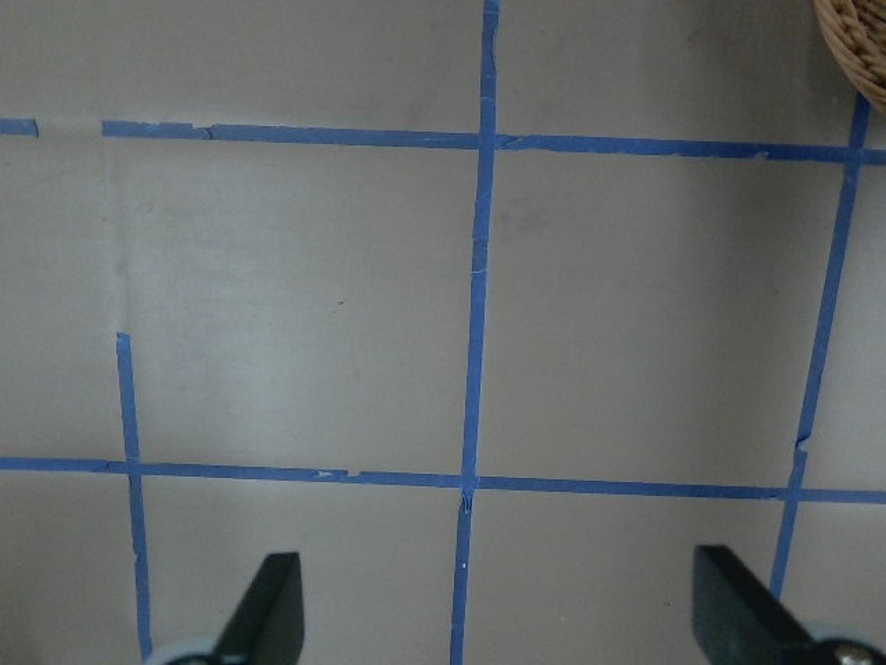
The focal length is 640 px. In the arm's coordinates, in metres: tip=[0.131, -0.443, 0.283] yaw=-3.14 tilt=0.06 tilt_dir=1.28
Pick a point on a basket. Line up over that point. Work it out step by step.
Basket: at (853, 24)
Spot straight below the gripper: (471, 345)
Offset right in the image ~ 0.197 m
Offset up in the image ~ 0.181 m
Image right, in the arm's axes = (cos(yaw), sin(yaw)) = (cos(-3.14), sin(-3.14)) = (-1.000, -0.002)
Image up, in the arm's axes = (-sin(yaw), cos(yaw)) = (0.002, -1.000)
Move = offset right * image right + offset up * image up = 0.197 * (-1.000, -0.002) + 0.181 * (0.002, -1.000) = (-0.197, -0.181) m
New position = tip + move = (0.131, -0.443) + (-0.197, -0.181) = (-0.066, -0.624) m
Distance to move = sqrt((-0.197)**2 + (-0.181)**2) = 0.268 m
Lined up to begin with (within 0.02 m)? 0.268 >= 0.02, so no
